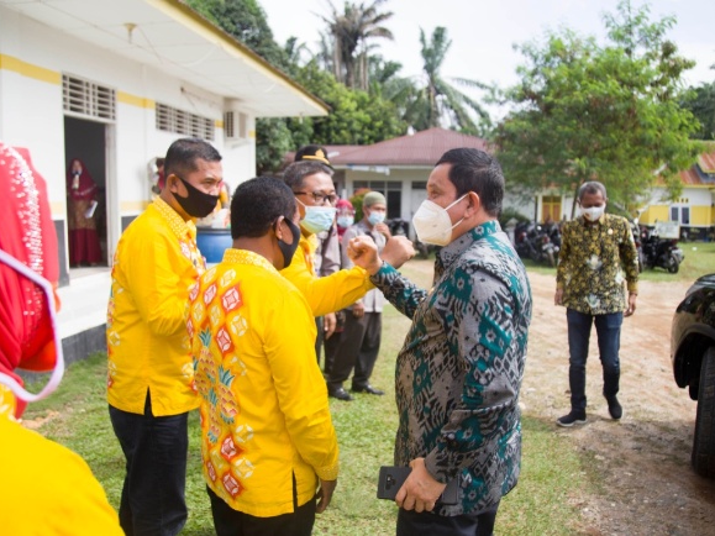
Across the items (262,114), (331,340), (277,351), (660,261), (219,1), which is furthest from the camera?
(219,1)

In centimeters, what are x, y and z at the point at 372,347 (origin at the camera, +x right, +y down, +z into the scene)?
(14, 76, 592)

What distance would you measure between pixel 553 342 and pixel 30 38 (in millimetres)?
6996

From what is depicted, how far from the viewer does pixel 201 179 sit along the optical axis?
114 inches

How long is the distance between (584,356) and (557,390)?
1165 mm

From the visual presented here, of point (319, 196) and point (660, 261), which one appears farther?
point (660, 261)

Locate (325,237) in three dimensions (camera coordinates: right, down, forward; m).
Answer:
(-0.29, -0.27, 5.59)

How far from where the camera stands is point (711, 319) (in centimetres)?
395

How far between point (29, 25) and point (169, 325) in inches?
212

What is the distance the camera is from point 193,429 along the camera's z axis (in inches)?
185

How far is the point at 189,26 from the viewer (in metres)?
6.92

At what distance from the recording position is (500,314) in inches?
73.3

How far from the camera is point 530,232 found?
2026 cm

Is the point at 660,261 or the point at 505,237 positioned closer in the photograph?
the point at 505,237

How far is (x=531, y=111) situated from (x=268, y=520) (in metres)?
19.2

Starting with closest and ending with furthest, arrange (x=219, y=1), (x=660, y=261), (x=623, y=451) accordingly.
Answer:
(x=623, y=451) → (x=660, y=261) → (x=219, y=1)

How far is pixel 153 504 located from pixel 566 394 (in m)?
4.17

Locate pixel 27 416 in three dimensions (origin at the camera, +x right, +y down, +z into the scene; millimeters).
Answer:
(-2553, 1152, 4812)

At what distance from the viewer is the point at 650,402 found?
560 cm

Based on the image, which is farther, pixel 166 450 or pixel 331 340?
pixel 331 340

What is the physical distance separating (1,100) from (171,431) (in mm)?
4807

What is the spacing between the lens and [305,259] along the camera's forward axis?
3723 mm

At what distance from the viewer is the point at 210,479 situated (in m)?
2.17
